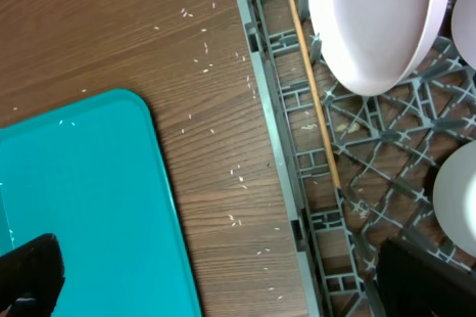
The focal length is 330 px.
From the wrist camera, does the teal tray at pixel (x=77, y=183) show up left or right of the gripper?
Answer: left
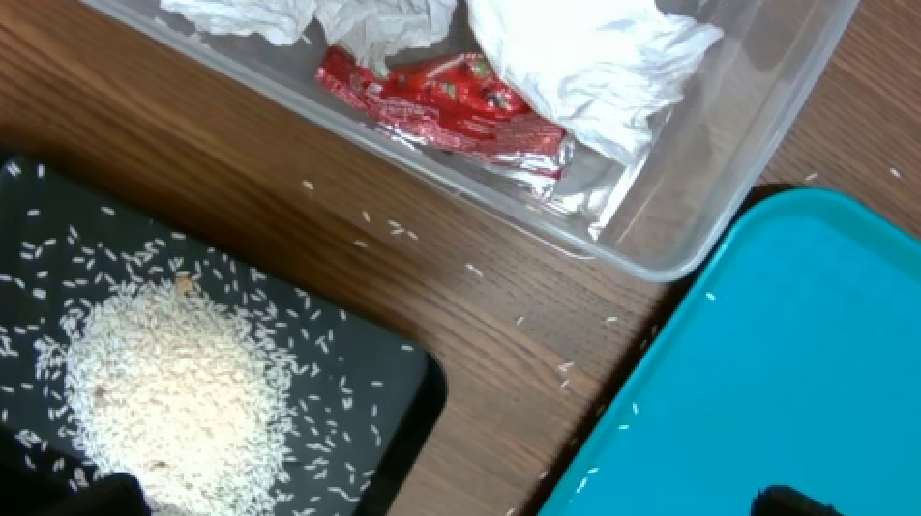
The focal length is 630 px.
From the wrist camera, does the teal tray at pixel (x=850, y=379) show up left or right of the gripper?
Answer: right
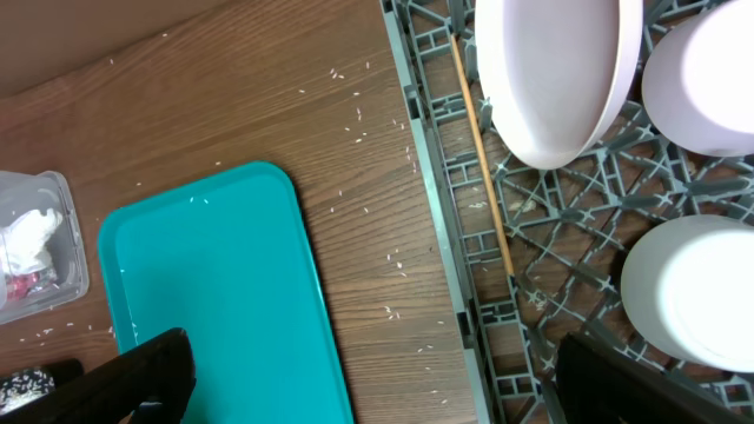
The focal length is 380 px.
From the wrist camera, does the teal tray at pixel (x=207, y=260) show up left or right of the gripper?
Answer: left
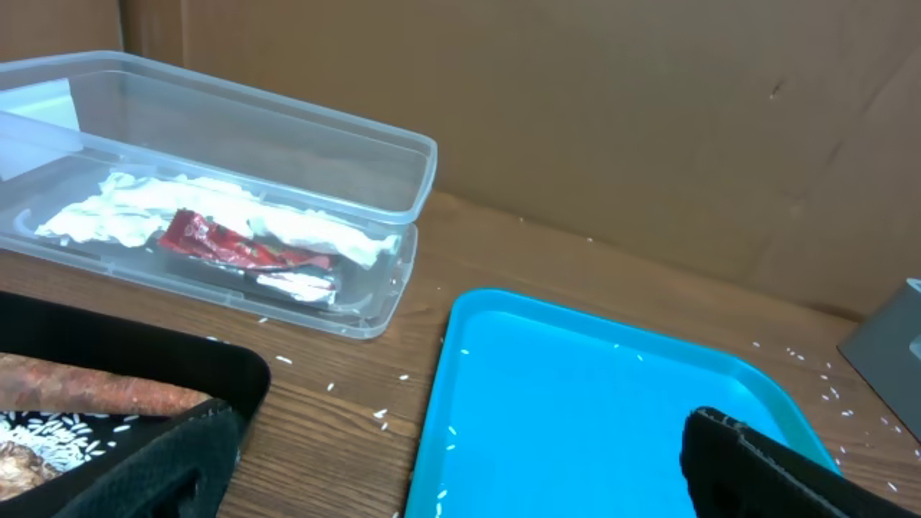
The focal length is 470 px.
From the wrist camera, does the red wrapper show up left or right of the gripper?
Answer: left
